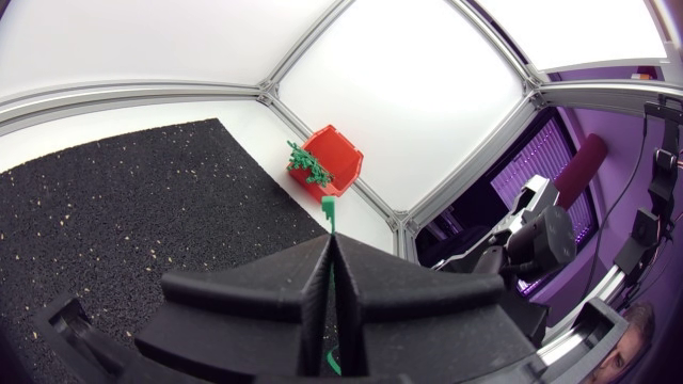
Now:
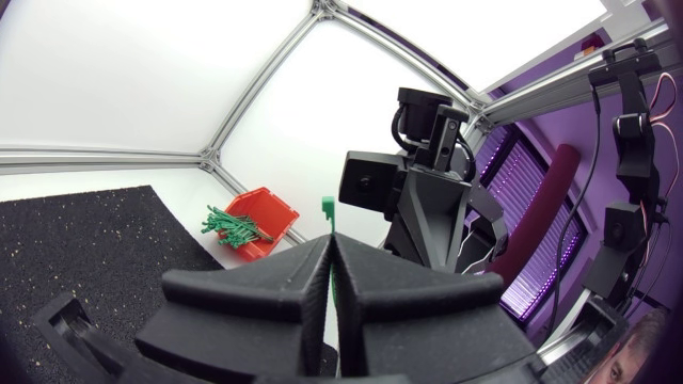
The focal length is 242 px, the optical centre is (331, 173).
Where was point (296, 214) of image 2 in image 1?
[360, 155]
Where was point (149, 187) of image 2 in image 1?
[217, 120]
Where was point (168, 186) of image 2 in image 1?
[232, 119]
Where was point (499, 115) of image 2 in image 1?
[554, 97]
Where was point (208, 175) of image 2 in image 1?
[266, 108]
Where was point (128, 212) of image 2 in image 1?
[200, 149]
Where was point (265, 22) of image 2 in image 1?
out of view
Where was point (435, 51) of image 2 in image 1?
[506, 23]
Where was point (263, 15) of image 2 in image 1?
out of view
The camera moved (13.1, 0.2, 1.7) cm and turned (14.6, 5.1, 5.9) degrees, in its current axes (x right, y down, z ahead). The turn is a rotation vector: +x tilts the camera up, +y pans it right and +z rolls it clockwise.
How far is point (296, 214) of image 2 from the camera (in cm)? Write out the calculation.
In image 1: (360, 155)
Lens distortion: small
With the camera's turn undone = (360, 155) rotated by (-14.6, -5.1, -5.9) degrees = (340, 215)
Disparity in x = 340 - 296 = 44 px
Pixels from centre = 340 - 331 = 9 px
Depth = (focal length × move right - pixels from centre × move ahead) / disparity = (242 × 13.1 - 9 × 1.7) / 44 = (3170.2 - 15.3) / 44 = 3154.9 / 44 = 71.7 cm
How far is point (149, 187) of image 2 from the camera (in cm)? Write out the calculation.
In image 1: (217, 120)
Lens distortion: too large to triangulate
Depth ≈ 46.5 cm
